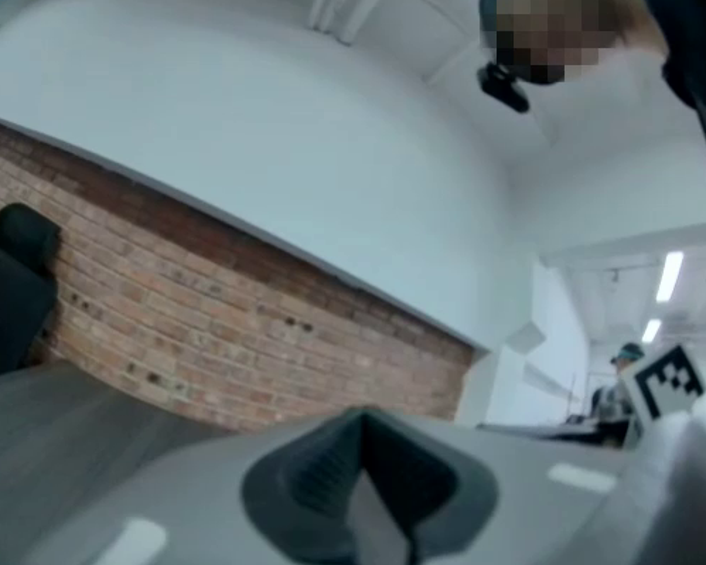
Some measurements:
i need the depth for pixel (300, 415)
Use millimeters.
688 mm
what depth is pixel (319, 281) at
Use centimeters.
80.8 cm
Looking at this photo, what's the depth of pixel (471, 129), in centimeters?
142.6 cm
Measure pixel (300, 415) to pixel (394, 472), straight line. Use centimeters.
76.9 cm
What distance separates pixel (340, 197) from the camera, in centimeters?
75.2 cm
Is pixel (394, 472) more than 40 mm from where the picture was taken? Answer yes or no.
yes
